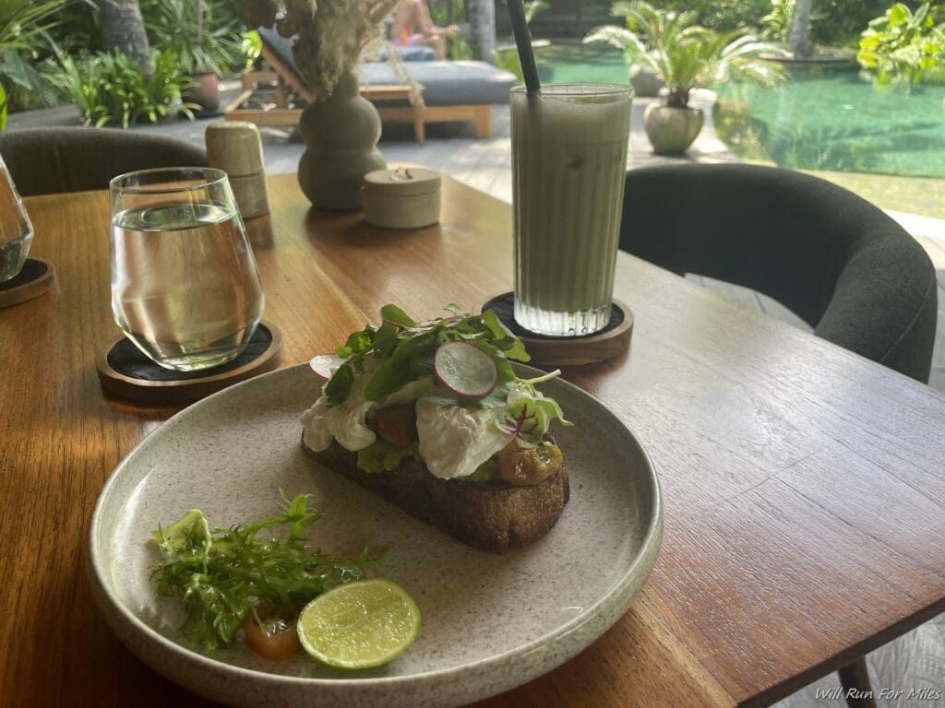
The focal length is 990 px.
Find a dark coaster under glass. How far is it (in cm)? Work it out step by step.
Pixel: (185, 383)
Edges: (101, 382), (281, 357)
Apparent span = sqrt((281 - 101)^2 + (382 - 357)^2) = 182 px
True span ≈ 10.4 cm
Distance = focal length * true span / apparent span = 990 * 10.4 / 182 = 56.6 cm
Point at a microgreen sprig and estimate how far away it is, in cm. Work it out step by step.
Pixel: (245, 569)
Edges: (155, 583), (384, 554)
Apparent span = sqrt((384 - 155)^2 + (583 - 554)^2) = 231 px
True span ≈ 9.3 cm
Distance = focal length * true span / apparent span = 990 * 9.3 / 231 = 39.9 cm
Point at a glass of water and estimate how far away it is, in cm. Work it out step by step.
Pixel: (183, 267)
Edges: (160, 169), (205, 367)
Apparent span = sqrt((205 - 160)^2 + (367 - 169)^2) = 203 px
True span ≈ 11.0 cm
Distance = focal length * true span / apparent span = 990 * 11.0 / 203 = 53.6 cm
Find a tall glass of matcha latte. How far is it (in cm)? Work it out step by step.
Pixel: (568, 203)
Edges: (560, 336), (574, 84)
Apparent span = sqrt((574 - 560)^2 + (336 - 84)^2) = 252 px
True span ≈ 14.8 cm
Distance = focal length * true span / apparent span = 990 * 14.8 / 252 = 58.1 cm
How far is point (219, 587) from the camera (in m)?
0.389
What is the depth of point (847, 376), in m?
0.548
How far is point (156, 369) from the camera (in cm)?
57.7
